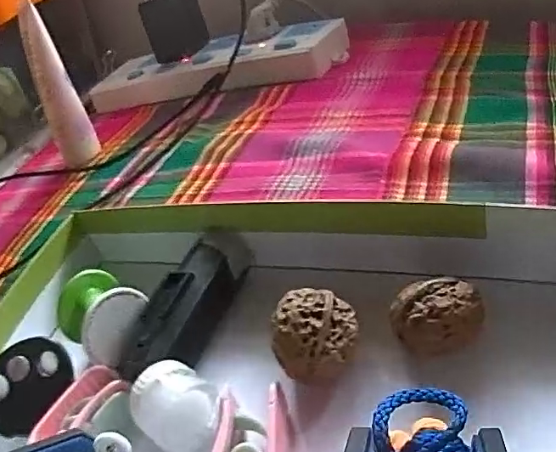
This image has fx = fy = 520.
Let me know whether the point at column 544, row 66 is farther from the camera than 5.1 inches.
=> Yes.
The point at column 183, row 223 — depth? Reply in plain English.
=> Estimated at 8.9 inches.
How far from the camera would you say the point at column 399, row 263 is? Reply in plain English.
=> Approximately 7.4 inches.
